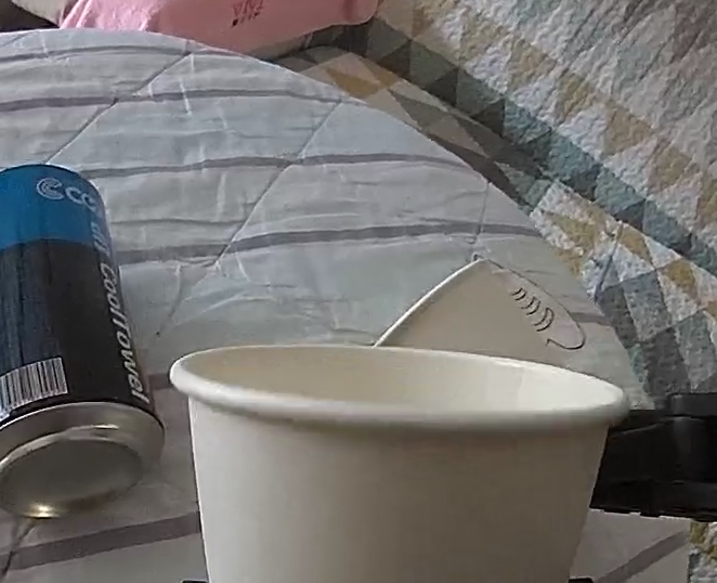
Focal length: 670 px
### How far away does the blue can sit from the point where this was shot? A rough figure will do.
18 centimetres

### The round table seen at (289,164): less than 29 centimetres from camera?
No

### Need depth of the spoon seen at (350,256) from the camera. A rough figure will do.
No spoon in this image

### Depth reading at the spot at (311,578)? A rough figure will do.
8 centimetres

